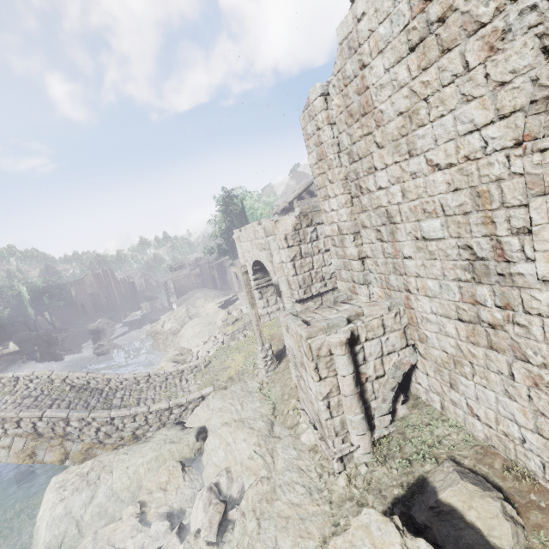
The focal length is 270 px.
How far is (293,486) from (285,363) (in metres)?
5.20

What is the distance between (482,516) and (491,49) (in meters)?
7.00

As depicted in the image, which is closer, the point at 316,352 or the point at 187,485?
the point at 316,352

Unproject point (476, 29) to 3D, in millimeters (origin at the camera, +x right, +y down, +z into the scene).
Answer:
(2812, -3408, 3820)

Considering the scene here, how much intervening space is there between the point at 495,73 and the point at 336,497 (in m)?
8.37

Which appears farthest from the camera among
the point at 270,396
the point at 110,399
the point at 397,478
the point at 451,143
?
the point at 110,399

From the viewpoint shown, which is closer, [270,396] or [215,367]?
[270,396]

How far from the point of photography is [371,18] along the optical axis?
5312 millimetres

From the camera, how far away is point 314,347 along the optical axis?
6.16m

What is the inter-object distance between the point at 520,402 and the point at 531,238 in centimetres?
283

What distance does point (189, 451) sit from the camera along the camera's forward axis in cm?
948

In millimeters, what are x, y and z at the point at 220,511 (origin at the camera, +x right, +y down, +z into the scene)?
(-1377, 5994, 6938)

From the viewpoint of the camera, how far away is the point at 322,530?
5715 millimetres

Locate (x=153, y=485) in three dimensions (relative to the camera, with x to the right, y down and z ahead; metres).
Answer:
(-3.71, 6.46, 8.39)

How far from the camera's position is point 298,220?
11.9 meters

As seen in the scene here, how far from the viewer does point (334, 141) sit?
7145 mm

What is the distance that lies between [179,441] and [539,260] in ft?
36.1

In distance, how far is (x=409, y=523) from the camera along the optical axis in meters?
5.11

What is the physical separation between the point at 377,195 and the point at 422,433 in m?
5.60

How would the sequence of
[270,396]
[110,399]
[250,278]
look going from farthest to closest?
[250,278] → [110,399] → [270,396]

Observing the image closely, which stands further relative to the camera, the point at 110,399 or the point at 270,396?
the point at 110,399

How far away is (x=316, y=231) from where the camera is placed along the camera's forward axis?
40.0ft

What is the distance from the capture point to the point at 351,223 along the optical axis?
24.2 ft
